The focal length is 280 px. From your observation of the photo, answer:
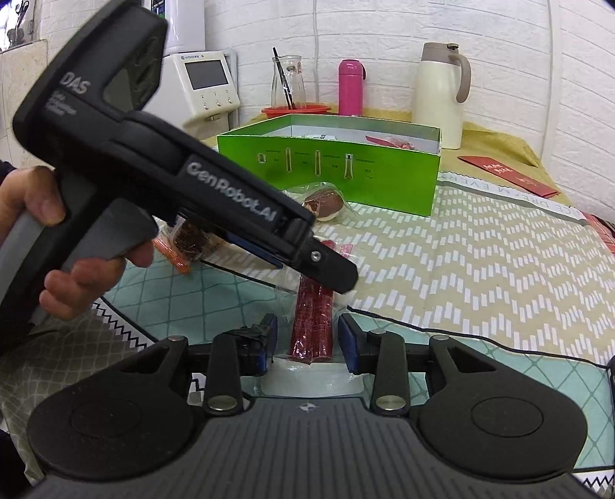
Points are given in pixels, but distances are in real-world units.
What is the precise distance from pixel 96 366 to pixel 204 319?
3.32 inches

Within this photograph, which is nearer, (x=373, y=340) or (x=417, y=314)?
(x=373, y=340)

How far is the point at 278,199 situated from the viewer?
0.095 m

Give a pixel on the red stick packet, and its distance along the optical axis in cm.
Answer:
[313, 327], 13.4 cm

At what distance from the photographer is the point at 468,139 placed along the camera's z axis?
61.9 centimetres

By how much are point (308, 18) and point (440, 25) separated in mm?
376

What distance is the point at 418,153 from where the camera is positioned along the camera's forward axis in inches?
9.99

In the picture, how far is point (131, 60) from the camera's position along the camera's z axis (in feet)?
0.291

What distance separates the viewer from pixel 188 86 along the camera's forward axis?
67.1cm

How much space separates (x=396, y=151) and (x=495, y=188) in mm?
227

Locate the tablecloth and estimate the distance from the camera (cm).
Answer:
[480,249], 23.4 cm

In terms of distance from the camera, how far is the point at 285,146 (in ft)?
1.026

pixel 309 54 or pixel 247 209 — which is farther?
pixel 309 54

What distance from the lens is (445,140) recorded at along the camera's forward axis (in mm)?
575

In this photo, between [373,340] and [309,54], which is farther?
[309,54]

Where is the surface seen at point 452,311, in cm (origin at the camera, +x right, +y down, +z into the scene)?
(9.8, 4.1, 17.5)

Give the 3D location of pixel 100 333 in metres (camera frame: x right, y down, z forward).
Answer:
(-0.147, 0.059, 0.159)

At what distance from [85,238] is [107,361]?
91 millimetres

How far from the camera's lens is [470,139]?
618 mm
